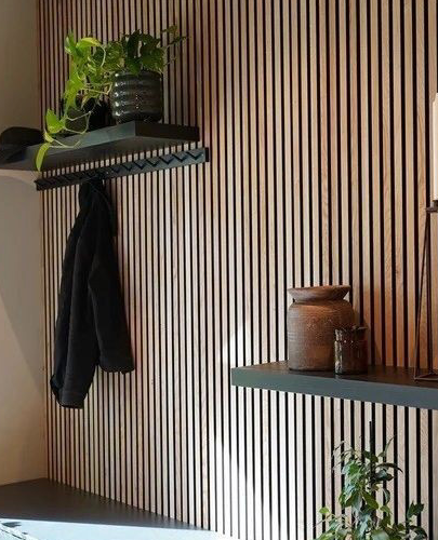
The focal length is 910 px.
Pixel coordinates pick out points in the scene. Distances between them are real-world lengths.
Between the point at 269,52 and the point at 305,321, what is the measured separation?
0.94 m

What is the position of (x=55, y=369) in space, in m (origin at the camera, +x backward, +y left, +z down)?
(-3.78, 0.66, 0.41)

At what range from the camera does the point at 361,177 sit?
2.56 meters

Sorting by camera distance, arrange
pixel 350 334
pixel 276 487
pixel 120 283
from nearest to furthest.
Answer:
pixel 350 334 → pixel 276 487 → pixel 120 283

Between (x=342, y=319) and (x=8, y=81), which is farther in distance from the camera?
(x=8, y=81)

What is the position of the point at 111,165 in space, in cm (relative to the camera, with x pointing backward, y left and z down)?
(-365, 42, -41)

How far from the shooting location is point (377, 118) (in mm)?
2505

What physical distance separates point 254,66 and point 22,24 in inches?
63.6

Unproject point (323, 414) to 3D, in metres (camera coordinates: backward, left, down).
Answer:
(-2.68, -0.31, 0.43)

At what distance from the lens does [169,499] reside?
11.1 ft

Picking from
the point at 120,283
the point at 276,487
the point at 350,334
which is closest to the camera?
the point at 350,334

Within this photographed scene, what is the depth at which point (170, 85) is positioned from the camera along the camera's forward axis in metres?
3.32

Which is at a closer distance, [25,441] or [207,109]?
[207,109]

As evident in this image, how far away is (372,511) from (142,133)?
1479 mm

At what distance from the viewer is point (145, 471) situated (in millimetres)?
3501

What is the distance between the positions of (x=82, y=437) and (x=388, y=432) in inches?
69.6

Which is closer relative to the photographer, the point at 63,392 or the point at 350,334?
the point at 350,334

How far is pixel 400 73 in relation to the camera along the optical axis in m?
2.43

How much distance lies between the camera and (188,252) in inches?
128

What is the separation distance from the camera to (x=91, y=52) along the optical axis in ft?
10.5

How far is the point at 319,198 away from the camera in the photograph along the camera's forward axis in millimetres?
2699

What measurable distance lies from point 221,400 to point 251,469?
26cm

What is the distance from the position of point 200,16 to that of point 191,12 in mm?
56
